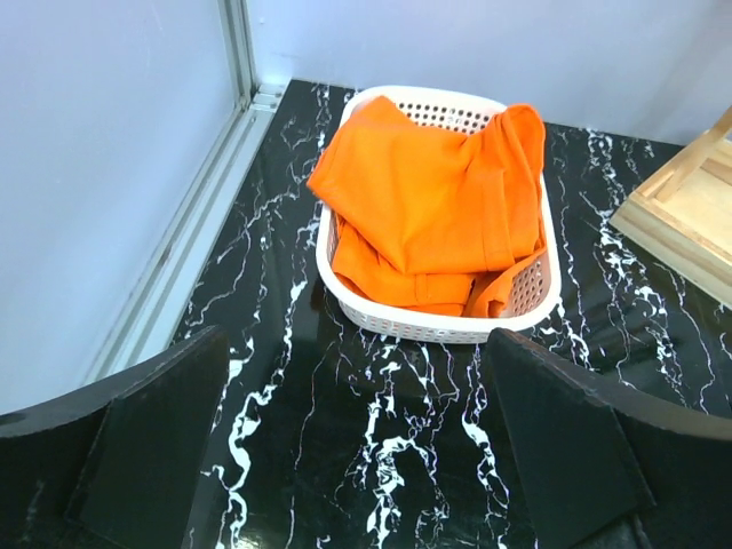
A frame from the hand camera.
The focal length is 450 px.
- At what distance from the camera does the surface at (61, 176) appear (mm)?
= 387
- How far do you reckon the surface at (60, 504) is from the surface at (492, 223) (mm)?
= 433
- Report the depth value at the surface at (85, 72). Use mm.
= 391
